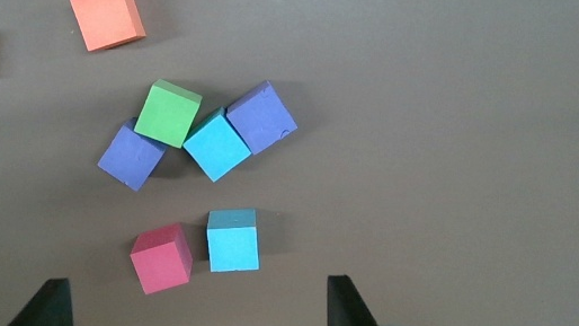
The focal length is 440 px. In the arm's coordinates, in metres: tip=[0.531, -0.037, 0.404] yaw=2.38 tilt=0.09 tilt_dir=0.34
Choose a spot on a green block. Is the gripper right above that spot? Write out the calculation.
Green block: at (170, 109)
Where the gripper would land: (229, 115)
Gap right in the picture ~ -0.068 m
Gap up in the picture ~ 0.007 m
Picture right, in the arm's axes = (cos(yaw), sin(yaw)) = (cos(2.38), sin(2.38)) = (-0.724, 0.690)
Picture up, in the arm's axes = (-sin(yaw), cos(yaw)) = (-0.690, -0.724)
Move = gap right * picture right + gap up * picture up = -0.068 * (-0.724, 0.690) + 0.007 * (-0.690, -0.724) = (0.044, -0.052) m
Goal = tip + move = (0.531, -0.037) + (0.044, -0.052) = (0.575, -0.089) m
Length of the move = sqrt(0.044**2 + (-0.052)**2) = 0.068 m
Lined up (within 0.02 m)? 0.068 >= 0.02, so no
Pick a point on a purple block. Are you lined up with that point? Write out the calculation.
Purple block: at (260, 116)
Where the gripper would land: (229, 115)
Gap right in the picture ~ 0.037 m
Gap up in the picture ~ -0.002 m
Picture right, in the arm's axes = (cos(yaw), sin(yaw)) = (cos(2.38), sin(2.38)) = (-0.724, 0.690)
Picture up, in the arm's axes = (-sin(yaw), cos(yaw)) = (-0.690, -0.724)
Move = gap right * picture right + gap up * picture up = 0.037 * (-0.724, 0.690) + (-0.002) * (-0.690, -0.724) = (-0.025, 0.027) m
Goal = tip + move = (0.531, -0.037) + (-0.025, 0.027) = (0.506, -0.010) m
Length of the move = sqrt((-0.025)**2 + 0.027**2) = 0.037 m
Lined up (within 0.02 m)? 0.037 >= 0.02, so no
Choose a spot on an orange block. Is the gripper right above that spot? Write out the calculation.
Orange block: at (107, 15)
Where the gripper would land: (229, 115)
Gap right in the picture ~ -0.134 m
Gap up in the picture ~ 0.116 m
Picture right, in the arm's axes = (cos(yaw), sin(yaw)) = (cos(2.38), sin(2.38)) = (-0.724, 0.690)
Picture up, in the arm's axes = (-sin(yaw), cos(yaw)) = (-0.690, -0.724)
Move = gap right * picture right + gap up * picture up = -0.134 * (-0.724, 0.690) + 0.116 * (-0.690, -0.724) = (0.017, -0.176) m
Goal = tip + move = (0.531, -0.037) + (0.017, -0.176) = (0.548, -0.213) m
Length of the move = sqrt(0.017**2 + (-0.176)**2) = 0.177 m
Lined up (within 0.02 m)? 0.177 >= 0.02, so no
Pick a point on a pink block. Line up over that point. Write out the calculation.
Pink block: at (162, 260)
Where the gripper would land: (229, 115)
Gap right in the picture ~ -0.086 m
Gap up in the picture ~ -0.184 m
Picture right, in the arm's axes = (cos(yaw), sin(yaw)) = (cos(2.38), sin(2.38)) = (-0.724, 0.690)
Picture up, in the arm's axes = (-sin(yaw), cos(yaw)) = (-0.690, -0.724)
Move = gap right * picture right + gap up * picture up = -0.086 * (-0.724, 0.690) + (-0.184) * (-0.690, -0.724) = (0.189, 0.074) m
Goal = tip + move = (0.531, -0.037) + (0.189, 0.074) = (0.720, 0.037) m
Length of the move = sqrt(0.189**2 + 0.074**2) = 0.203 m
Already lined up (within 0.02 m)? 0.203 >= 0.02, so no
